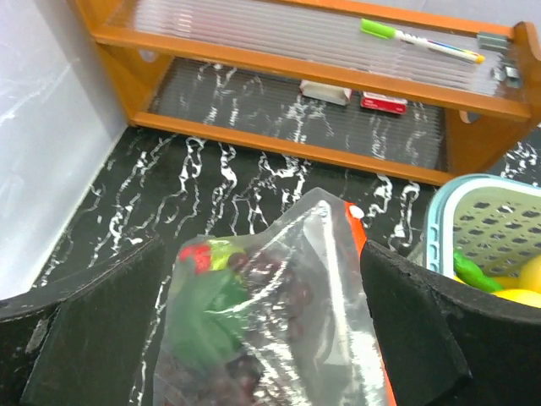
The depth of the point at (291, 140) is 50.0 cm.
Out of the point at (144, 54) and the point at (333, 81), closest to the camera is the point at (333, 81).
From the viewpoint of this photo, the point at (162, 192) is 45.1 cm away.
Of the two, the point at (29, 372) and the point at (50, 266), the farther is the point at (50, 266).
